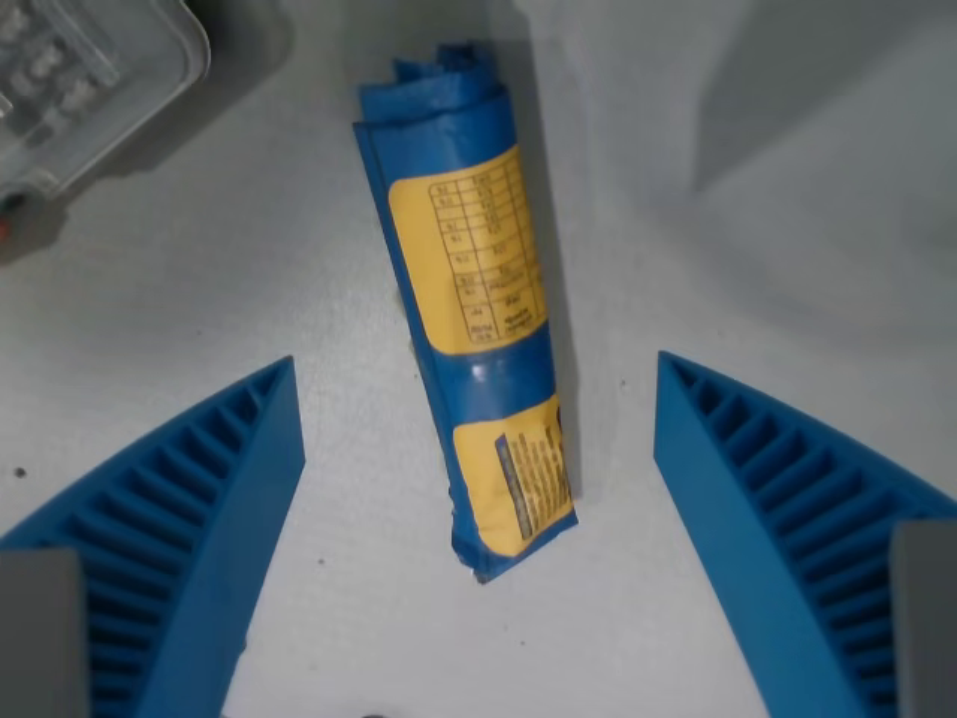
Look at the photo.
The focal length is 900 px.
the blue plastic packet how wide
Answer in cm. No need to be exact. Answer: 4 cm
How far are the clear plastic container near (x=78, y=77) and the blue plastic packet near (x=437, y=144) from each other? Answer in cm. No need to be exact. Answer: 9 cm
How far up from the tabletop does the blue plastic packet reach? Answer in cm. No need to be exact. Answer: 3 cm
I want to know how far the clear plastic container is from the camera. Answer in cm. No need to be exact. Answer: 22 cm
